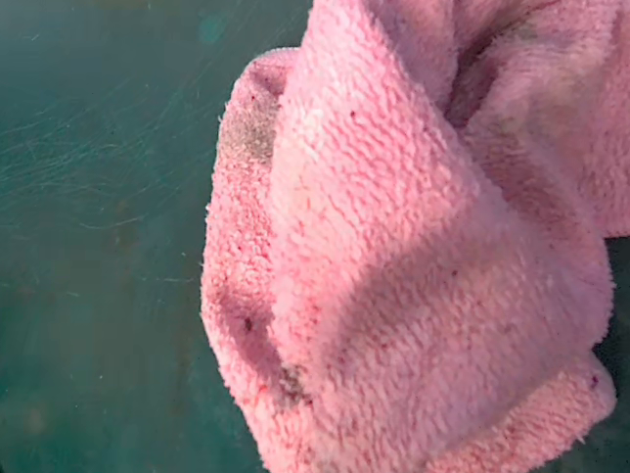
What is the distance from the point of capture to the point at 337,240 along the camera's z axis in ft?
0.42

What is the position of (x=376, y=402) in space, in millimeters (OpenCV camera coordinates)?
(11, 28, 125)

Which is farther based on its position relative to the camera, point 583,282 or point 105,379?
point 105,379

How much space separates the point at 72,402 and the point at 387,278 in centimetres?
19.4

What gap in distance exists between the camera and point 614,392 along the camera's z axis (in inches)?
6.53

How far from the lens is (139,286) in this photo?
0.26 metres

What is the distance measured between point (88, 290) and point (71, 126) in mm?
76

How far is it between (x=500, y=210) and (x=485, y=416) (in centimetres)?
3.5

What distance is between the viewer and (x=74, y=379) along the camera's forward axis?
0.897ft

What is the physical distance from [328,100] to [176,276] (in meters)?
0.14

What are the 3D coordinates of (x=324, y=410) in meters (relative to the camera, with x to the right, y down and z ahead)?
(0.002, 0.031, 0.132)

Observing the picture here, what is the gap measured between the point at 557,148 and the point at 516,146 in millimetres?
13

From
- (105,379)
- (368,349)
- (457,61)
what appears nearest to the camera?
(368,349)

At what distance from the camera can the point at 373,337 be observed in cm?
12.9

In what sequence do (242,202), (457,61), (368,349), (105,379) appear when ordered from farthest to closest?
(105,379)
(242,202)
(457,61)
(368,349)

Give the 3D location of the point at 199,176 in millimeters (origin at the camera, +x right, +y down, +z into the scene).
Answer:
(-45, -23, 253)

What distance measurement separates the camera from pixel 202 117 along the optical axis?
0.842 ft

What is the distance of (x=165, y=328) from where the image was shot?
25.1 cm

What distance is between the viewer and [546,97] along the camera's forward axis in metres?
0.15

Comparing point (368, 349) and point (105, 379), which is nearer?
point (368, 349)

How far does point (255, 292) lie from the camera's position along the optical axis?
0.18 metres
